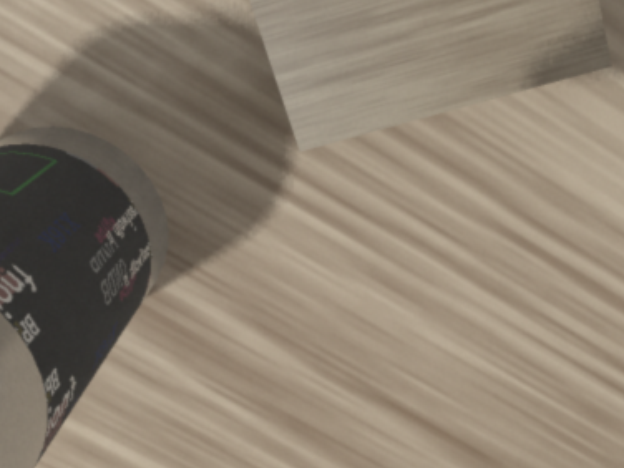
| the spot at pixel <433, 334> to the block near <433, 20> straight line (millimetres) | 83 |
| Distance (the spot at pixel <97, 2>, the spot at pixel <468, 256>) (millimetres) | 102 |
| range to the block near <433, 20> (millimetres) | 168 |
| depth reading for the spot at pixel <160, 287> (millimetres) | 220 |
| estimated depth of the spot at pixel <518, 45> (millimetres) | 168 |
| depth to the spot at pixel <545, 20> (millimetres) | 166 |
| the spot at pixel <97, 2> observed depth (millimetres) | 195 |
